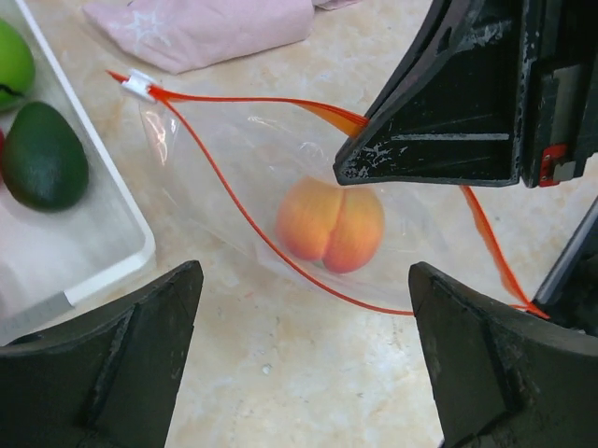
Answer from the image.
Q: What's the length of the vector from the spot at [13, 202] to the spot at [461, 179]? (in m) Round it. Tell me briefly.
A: About 0.36 m, straight-line.
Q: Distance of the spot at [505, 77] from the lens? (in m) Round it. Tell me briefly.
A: It's about 0.13 m away.
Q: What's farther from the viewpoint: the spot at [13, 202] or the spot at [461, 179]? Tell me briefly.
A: the spot at [13, 202]
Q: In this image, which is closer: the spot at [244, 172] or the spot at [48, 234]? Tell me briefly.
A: Pretty sure it's the spot at [48, 234].
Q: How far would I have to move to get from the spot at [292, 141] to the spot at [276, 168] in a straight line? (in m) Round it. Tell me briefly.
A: Around 0.04 m.
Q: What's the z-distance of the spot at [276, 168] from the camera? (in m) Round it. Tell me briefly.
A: It's 0.39 m away.
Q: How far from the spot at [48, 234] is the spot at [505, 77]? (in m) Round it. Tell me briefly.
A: approx 0.35 m
